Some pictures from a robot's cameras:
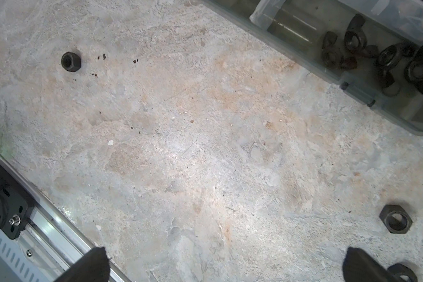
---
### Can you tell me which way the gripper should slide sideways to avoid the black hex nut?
left

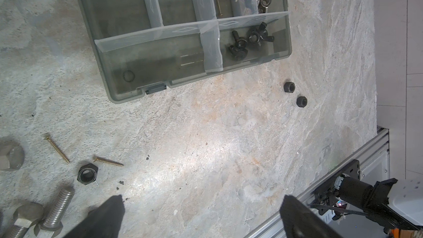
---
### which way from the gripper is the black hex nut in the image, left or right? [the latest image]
left

